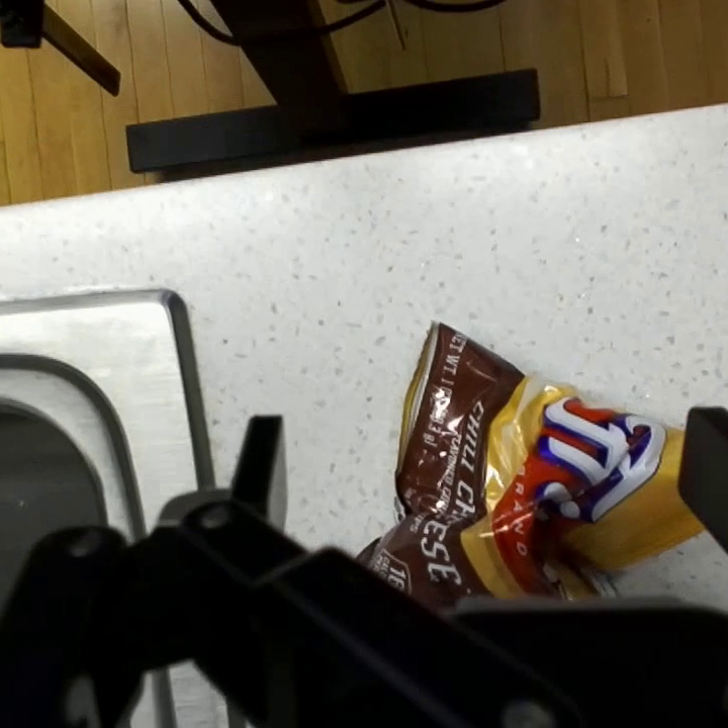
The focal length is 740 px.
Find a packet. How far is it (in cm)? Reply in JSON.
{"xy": [537, 473], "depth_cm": 22.9}
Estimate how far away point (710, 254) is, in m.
0.275
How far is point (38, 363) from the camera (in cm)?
30.6
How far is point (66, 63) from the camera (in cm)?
119.9
